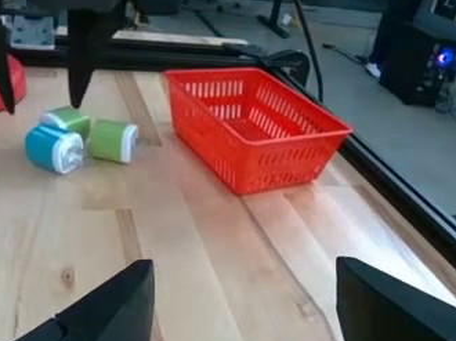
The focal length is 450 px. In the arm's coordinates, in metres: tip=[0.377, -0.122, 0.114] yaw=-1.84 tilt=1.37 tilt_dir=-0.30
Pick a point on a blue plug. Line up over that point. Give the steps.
Blue plug: pixel (55, 148)
Going straight down, the gripper lands: below the image
Error right in the image ≈ -0.121 m
Error up in the image ≈ 0.234 m
Image right, in the arm's axes = (cos(yaw), sin(yaw)) = (cos(-1.84), sin(-1.84)) = (-0.266, -0.964)
Image up, in the arm's axes = (-sin(yaw), cos(yaw)) = (0.964, -0.266)
Move = error right × image right + error up × image up = -0.121 × (-0.266, -0.964) + 0.234 × (0.964, -0.266) = (0.258, 0.054) m
Target = tip + move = (0.377, -0.122) + (0.258, 0.054) = (0.635, -0.068) m
Length of the move = √(0.258² + 0.054²) = 0.264 m
Lined up to begin with (within 0.02 m)? 0.264 ≥ 0.02, so no
